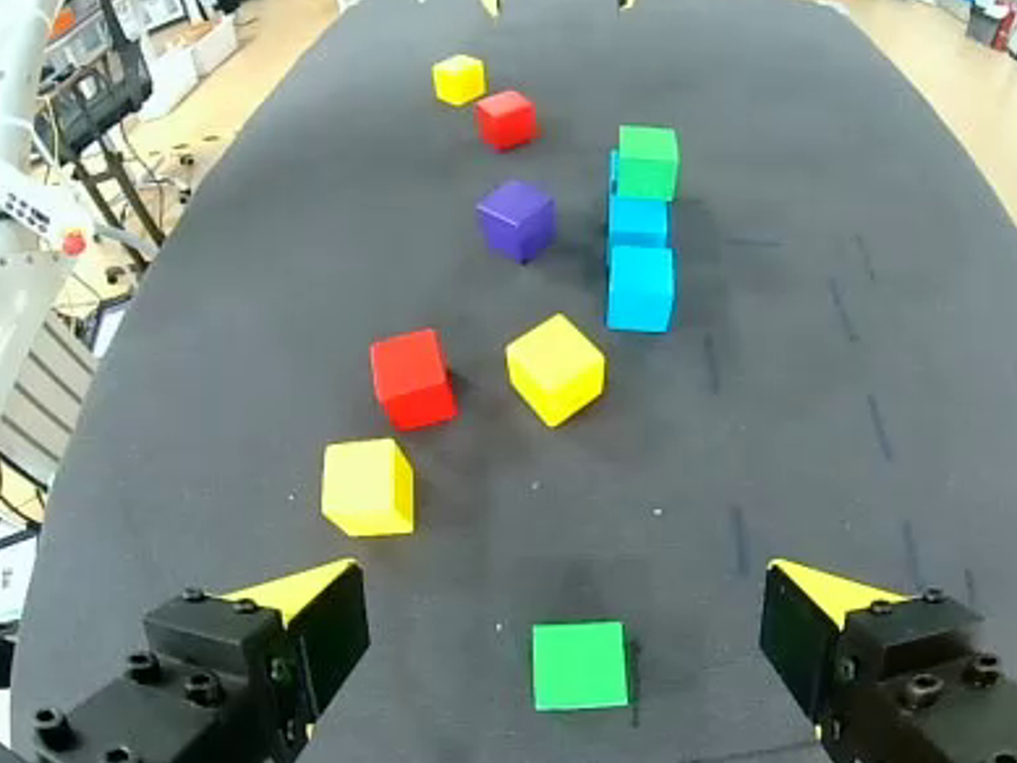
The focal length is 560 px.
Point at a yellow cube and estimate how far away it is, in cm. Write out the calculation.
Location: (558, 369)
Endpoints: (526, 334), (588, 404)
Size in pixels = √((588 - 526)² + (404 - 334)²) = 94 px
Real size ≈ 4.1 cm
Distance from the camera = focal length · real size / size in pixels = 560 · 4.1 / 94 = 24.4 cm
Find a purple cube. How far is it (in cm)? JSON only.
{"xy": [518, 212], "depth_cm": 28.1}
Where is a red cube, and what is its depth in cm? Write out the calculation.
Location: (406, 367)
Endpoints: (398, 335), (424, 428)
Size in pixels = √((424 - 398)² + (428 - 335)²) = 97 px
Real size ≈ 4.3 cm
Distance from the camera = focal length · real size / size in pixels = 560 · 4.3 / 97 = 24.8 cm
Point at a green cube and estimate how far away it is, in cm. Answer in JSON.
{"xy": [581, 670], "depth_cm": 16.3}
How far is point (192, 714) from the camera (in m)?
0.05
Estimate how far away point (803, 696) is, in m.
0.08
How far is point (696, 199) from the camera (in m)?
0.34
